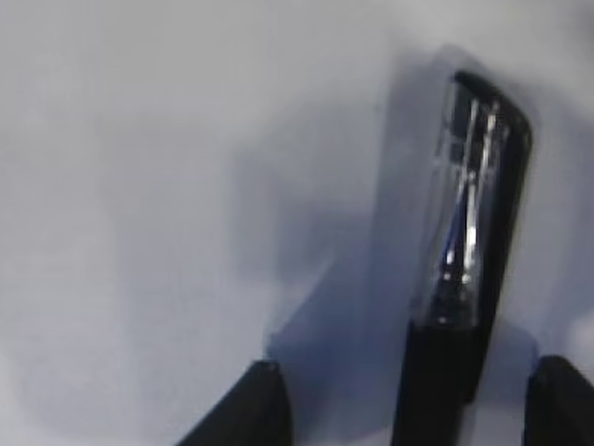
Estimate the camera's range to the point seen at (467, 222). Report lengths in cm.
10.9 centimetres from the camera.
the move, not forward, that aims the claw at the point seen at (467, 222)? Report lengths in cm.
Just 1.0 centimetres to the right and 2.9 centimetres up.
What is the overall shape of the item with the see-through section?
It is long and narrow, like a slim stick.
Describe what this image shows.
A slender object with a dark body and a clear, shiny section lies on a pale surface, running off the bottom of the view. Dark gripper tips poke in along the bottom edge on either side of it. The picture is blurry, with soft bluish shadows across the surface.
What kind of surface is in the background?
A plain, pale surface
